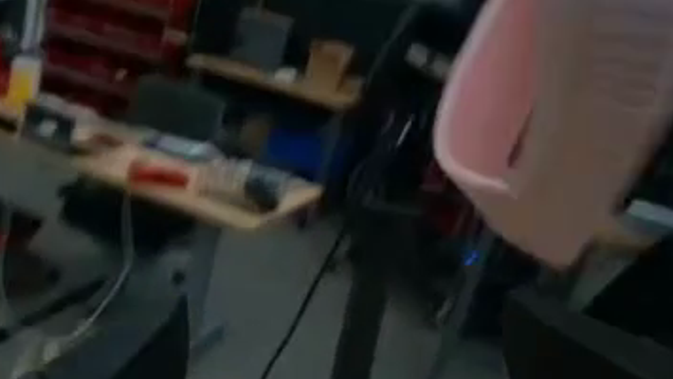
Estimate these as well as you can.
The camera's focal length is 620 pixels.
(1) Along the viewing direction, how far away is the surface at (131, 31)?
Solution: 4308 mm
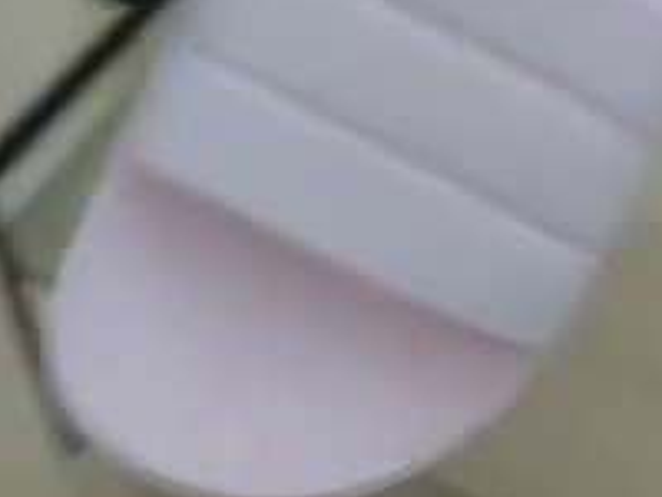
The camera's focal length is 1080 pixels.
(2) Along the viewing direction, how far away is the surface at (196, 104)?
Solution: 196 mm
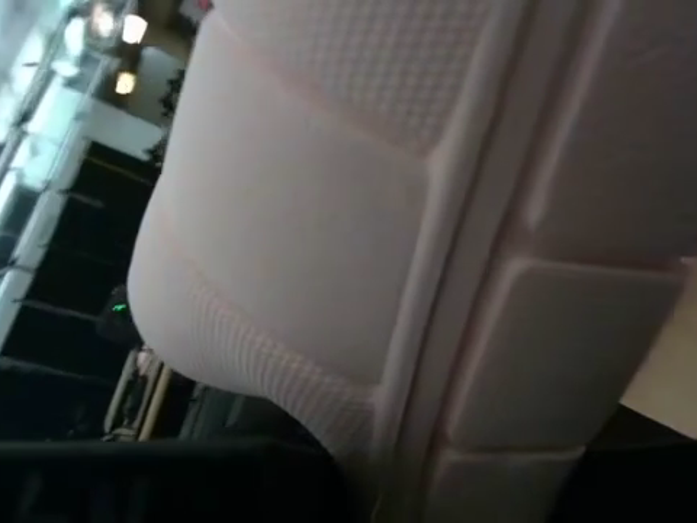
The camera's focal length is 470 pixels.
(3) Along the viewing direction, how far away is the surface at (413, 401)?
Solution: 56 mm
